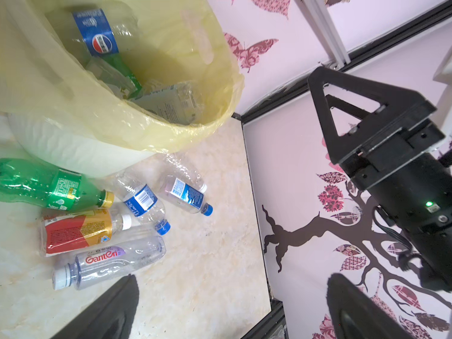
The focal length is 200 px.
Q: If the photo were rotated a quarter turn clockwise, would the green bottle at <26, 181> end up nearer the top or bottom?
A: top
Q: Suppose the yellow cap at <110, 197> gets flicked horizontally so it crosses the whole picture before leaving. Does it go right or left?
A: right
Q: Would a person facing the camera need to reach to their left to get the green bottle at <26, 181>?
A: no
